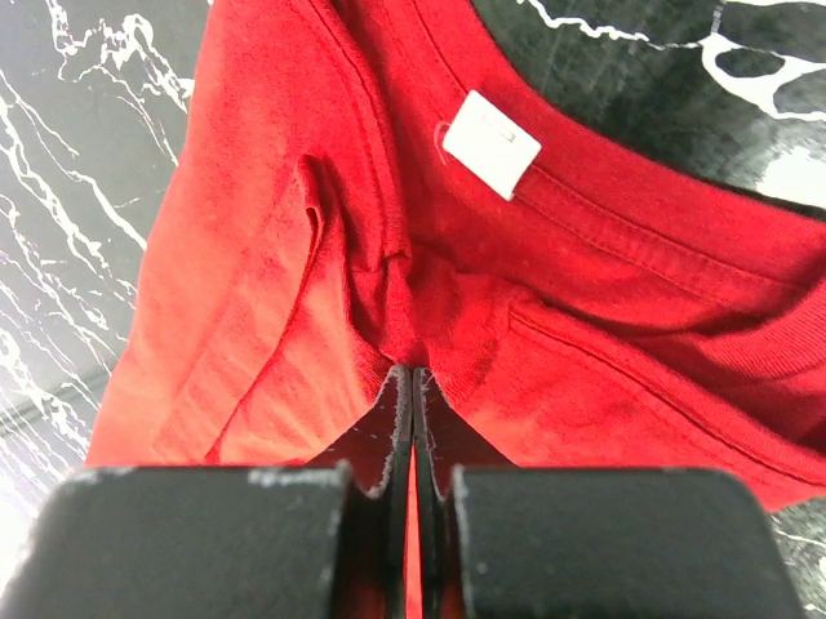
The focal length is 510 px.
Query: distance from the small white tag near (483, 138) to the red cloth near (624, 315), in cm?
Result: 6.6 centimeters
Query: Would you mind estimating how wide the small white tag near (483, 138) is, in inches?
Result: 0.7 inches
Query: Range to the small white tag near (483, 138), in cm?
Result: 14.6 centimeters
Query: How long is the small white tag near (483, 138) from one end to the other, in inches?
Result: 1.0 inches
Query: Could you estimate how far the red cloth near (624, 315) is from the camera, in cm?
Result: 14.7 centimeters
